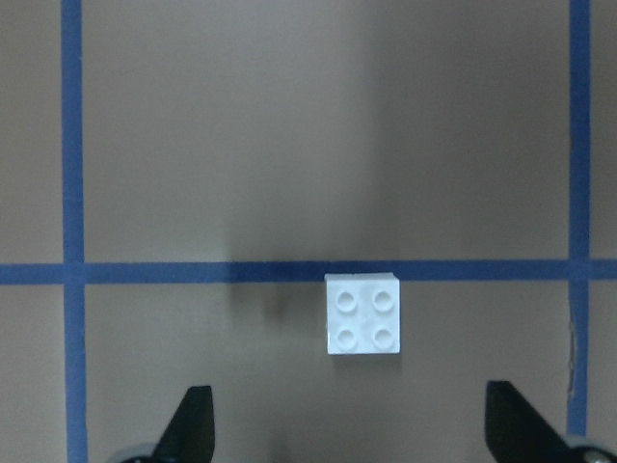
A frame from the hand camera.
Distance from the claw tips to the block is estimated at 4 cm.
